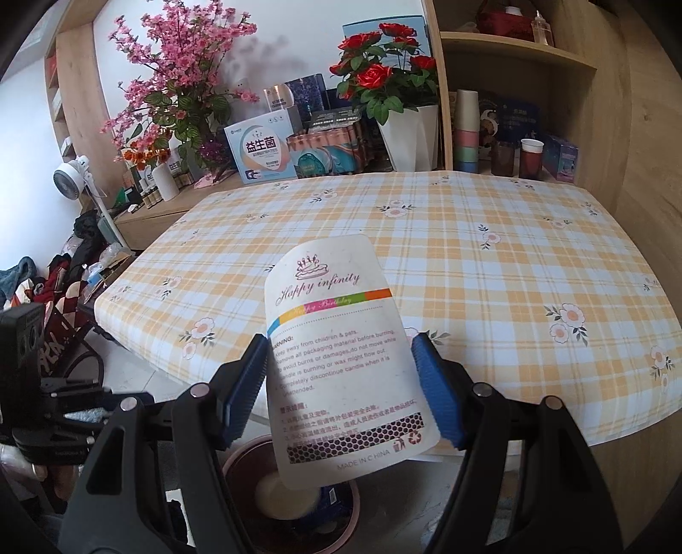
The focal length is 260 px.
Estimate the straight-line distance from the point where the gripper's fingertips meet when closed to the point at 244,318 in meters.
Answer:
0.23

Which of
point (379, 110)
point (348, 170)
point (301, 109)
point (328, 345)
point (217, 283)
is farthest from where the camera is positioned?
point (301, 109)

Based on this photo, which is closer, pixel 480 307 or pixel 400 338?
pixel 400 338

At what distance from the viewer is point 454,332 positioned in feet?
0.82

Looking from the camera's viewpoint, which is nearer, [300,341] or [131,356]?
[300,341]

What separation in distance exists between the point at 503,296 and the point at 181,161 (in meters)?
1.39

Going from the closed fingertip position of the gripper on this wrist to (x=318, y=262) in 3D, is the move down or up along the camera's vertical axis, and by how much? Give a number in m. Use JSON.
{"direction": "up", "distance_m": 0.041}

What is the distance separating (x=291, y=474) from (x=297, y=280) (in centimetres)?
8.5

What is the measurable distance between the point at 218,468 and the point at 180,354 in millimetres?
318

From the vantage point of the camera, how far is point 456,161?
0.58 m

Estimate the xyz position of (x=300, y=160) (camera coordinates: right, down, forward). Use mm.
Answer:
(-119, -321, 695)

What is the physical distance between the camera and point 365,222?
0.45m

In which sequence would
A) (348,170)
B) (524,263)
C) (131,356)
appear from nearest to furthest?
(524,263)
(348,170)
(131,356)

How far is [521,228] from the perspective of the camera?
35.8 centimetres

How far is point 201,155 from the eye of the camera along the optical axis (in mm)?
995

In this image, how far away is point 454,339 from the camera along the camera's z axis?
244 millimetres

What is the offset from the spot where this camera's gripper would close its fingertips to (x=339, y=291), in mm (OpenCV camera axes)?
(-2, -28, -12)

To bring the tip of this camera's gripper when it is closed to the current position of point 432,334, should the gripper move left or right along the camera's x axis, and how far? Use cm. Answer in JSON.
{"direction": "right", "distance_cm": 9.2}

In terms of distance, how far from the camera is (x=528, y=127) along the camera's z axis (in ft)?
1.96

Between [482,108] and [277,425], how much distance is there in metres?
0.85

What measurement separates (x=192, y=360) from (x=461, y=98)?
72.6cm

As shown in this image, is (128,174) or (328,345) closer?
(328,345)

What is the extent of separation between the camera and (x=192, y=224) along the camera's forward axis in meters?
0.63

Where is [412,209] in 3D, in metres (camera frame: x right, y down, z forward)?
(0.127, -0.115, 0.455)

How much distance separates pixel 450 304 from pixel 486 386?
22.0 centimetres

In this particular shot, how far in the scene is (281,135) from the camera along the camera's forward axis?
2.367ft

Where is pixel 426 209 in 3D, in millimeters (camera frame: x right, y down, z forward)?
(152, -115, 448)
